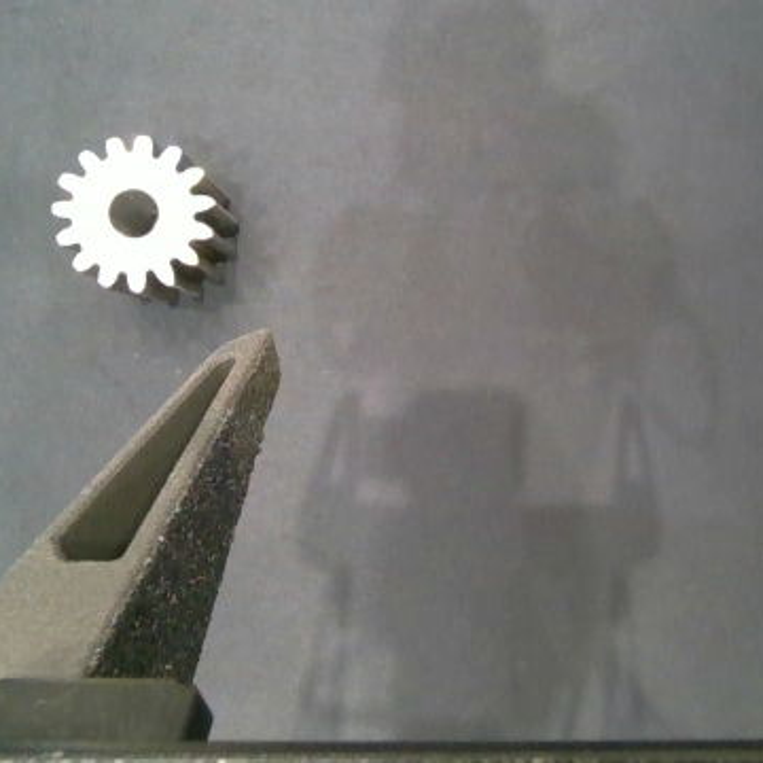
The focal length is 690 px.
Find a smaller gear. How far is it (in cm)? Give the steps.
Location: (153, 229)
Endpoints: (98, 278), (187, 159)
Apparent size = √((187 − 98)² + (278 − 159)²) = 149 px
Real size ≈ 4.8 cm
Depth = focal length × real size ÷ apparent size = 690 × 4.8 ÷ 149 = 22.2 cm
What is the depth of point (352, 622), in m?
0.25
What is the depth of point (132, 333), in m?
0.25
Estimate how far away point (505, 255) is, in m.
0.26
